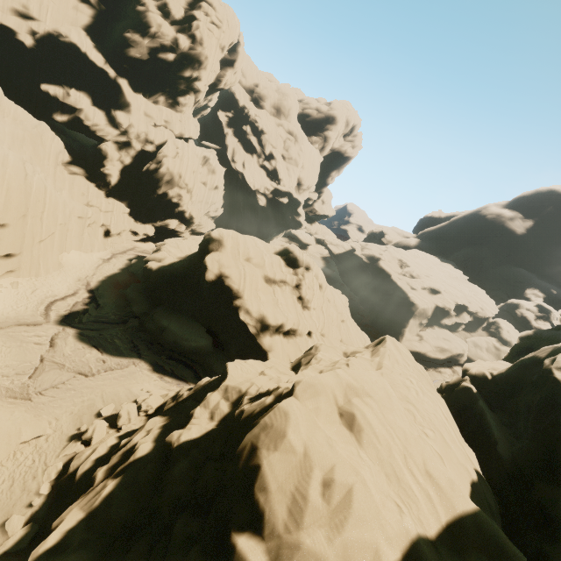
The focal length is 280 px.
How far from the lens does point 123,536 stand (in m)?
9.01

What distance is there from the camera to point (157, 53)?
39031mm

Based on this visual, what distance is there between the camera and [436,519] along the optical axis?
24.4 ft

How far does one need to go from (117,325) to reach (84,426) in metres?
11.1

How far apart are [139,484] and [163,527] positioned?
3.27 m

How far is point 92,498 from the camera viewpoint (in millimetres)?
10922

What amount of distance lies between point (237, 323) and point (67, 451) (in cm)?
1439

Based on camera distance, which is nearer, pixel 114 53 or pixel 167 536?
pixel 167 536

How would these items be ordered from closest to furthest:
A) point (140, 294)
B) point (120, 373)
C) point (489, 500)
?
1. point (489, 500)
2. point (120, 373)
3. point (140, 294)

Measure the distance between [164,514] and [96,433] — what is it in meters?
8.86

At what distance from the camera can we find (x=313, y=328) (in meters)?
27.8

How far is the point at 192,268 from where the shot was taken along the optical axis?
2714 cm

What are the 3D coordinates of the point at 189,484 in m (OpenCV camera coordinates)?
(-3.07, 6.90, 9.49)

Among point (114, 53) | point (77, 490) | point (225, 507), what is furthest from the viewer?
point (114, 53)

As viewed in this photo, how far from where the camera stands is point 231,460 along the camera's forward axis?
338 inches

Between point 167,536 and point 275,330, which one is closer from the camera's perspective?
point 167,536

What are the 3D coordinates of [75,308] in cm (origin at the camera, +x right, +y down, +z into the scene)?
(-1858, 259, 2547)

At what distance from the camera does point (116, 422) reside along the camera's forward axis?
1633 centimetres

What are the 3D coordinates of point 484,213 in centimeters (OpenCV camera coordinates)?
(5540, -1823, 7625)

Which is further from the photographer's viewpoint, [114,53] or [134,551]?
[114,53]

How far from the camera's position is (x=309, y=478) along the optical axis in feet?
24.9

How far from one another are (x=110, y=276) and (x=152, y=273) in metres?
8.52

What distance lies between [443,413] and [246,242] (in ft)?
65.4
